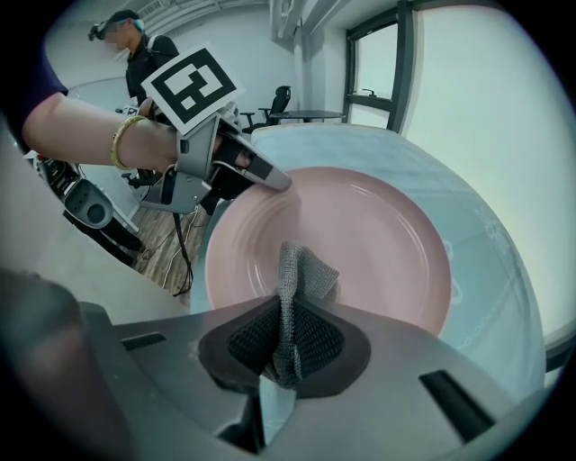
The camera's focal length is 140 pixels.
**How much distance separates the camera from the grey knitted cloth at [297, 275]? Tell me briefly.**
11.3 cm, roughly.

**How far from the camera would you say the point at [322, 312] is? Answer in a sentence.**
Its depth is about 7.1 cm.

**Compute the depth of the point at [413, 257] in camera coordinates. Tell me briefly.**
Estimated at 12.5 cm.

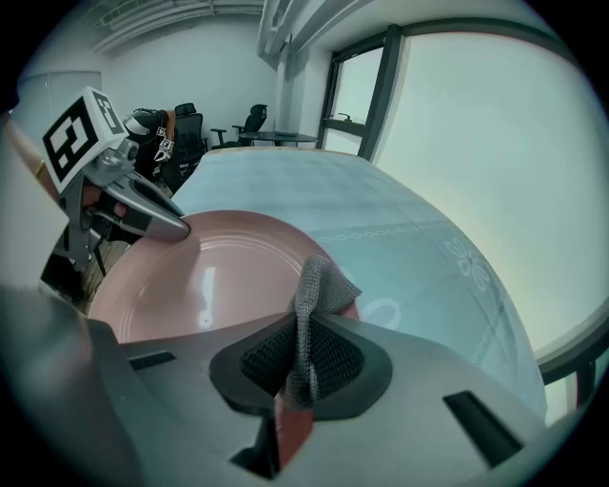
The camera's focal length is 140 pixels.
**How much distance separates the camera from the grey cloth at [312, 291]? Tell me briefly.**
11.2 cm, roughly.

**How far from the camera would you say the point at [343, 240] is? Answer in a sentence.**
Its depth is about 21.1 cm.

**Compute the depth of the point at [217, 201] in camera coordinates. Tell me briefly.**
Estimated at 23.8 cm.

